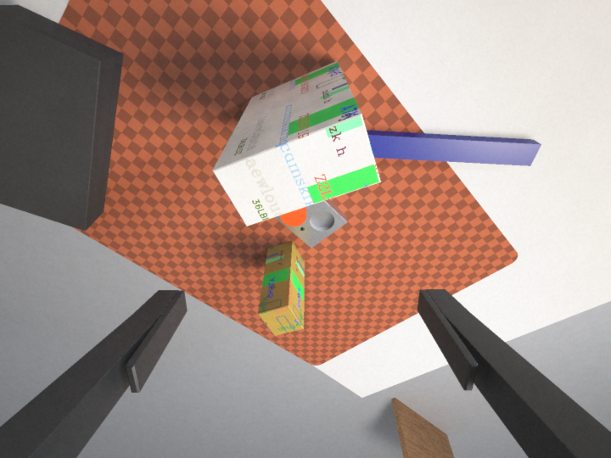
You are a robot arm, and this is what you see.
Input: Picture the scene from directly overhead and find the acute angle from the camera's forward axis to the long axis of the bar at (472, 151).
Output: 87 degrees
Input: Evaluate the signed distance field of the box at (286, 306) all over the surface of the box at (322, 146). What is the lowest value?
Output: 0.15 meters
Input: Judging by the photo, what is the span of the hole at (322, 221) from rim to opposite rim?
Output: 0.03 meters
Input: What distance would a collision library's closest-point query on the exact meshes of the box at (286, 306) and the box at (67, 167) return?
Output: 0.22 meters
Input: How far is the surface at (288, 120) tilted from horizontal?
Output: 90 degrees
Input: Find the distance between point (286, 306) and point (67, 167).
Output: 0.28 meters
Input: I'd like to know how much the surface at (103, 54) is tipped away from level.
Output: 90 degrees
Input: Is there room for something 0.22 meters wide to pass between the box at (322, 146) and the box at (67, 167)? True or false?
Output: false
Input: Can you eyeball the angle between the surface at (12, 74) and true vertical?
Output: 90 degrees
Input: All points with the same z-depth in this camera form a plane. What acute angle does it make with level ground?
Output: 36 degrees
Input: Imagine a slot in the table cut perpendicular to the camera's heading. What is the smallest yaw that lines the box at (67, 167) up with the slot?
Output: 64 degrees
